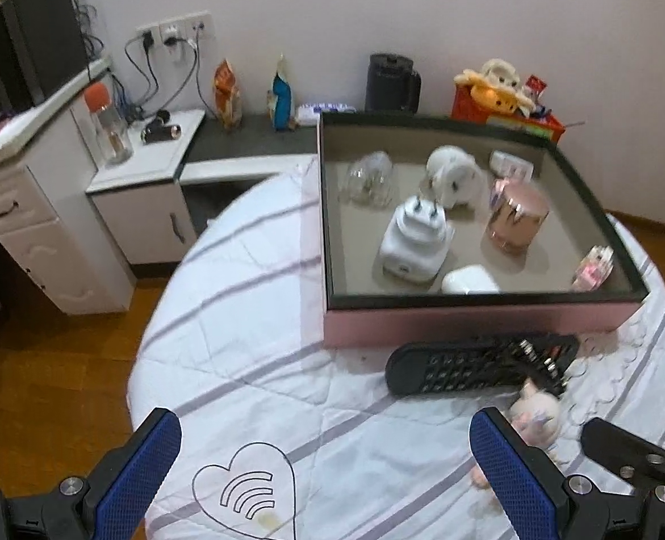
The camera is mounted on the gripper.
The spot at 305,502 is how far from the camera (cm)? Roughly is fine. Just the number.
17

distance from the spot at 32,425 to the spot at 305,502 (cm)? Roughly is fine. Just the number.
122

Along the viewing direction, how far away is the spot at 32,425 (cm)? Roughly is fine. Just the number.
77

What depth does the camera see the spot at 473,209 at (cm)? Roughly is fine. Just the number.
33

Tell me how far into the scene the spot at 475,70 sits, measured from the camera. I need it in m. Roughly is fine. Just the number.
0.96

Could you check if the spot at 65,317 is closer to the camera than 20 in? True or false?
false

